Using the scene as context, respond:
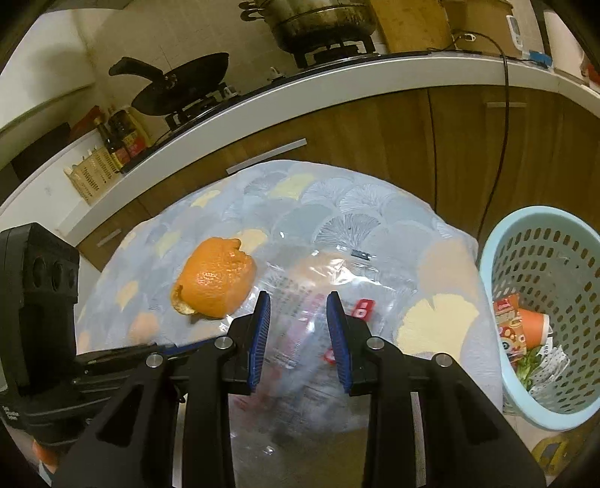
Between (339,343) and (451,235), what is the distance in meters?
0.128

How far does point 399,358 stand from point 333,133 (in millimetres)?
345

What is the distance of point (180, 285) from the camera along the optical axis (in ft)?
0.553

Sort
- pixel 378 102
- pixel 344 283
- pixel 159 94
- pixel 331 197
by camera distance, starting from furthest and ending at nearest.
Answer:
pixel 159 94 > pixel 378 102 > pixel 331 197 > pixel 344 283

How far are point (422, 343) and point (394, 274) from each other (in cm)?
5.1

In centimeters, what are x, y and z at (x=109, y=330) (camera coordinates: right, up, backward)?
(-25.4, -11.4, -21.4)

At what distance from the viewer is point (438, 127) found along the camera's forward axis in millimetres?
315

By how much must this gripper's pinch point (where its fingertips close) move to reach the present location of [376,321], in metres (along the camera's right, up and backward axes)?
(0.046, -0.010, -0.001)

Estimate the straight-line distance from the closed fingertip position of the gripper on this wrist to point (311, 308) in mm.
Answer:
25

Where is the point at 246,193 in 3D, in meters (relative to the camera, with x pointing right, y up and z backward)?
(-0.068, 0.065, -0.287)

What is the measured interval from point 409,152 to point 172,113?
0.655 meters

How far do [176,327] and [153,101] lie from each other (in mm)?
555

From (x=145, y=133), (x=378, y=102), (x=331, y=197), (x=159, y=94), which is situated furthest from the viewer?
(x=145, y=133)

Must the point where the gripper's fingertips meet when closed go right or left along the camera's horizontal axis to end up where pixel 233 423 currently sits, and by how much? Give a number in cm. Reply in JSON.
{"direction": "left", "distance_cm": 4.3}

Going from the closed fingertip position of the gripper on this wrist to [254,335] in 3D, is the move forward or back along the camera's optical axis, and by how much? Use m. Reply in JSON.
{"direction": "back", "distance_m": 0.045}

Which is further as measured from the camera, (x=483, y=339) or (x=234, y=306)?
(x=234, y=306)

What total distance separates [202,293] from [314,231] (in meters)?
0.107

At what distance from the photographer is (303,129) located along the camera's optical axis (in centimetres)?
32.9

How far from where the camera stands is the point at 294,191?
253mm

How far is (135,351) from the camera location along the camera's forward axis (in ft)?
0.390

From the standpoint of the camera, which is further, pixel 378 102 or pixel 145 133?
pixel 145 133

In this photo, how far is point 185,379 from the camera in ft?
0.208

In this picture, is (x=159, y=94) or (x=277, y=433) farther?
(x=159, y=94)

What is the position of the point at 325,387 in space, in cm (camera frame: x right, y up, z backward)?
(1.5, -8.1, -11.3)

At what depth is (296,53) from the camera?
45.2 centimetres

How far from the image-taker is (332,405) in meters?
0.104

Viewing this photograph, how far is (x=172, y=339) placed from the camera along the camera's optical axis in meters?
0.174
